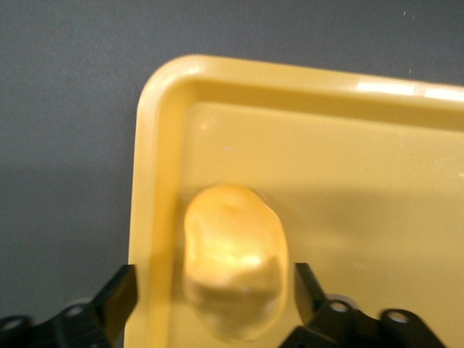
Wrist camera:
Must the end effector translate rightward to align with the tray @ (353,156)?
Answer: yes
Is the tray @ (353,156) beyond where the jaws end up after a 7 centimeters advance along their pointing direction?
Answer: no
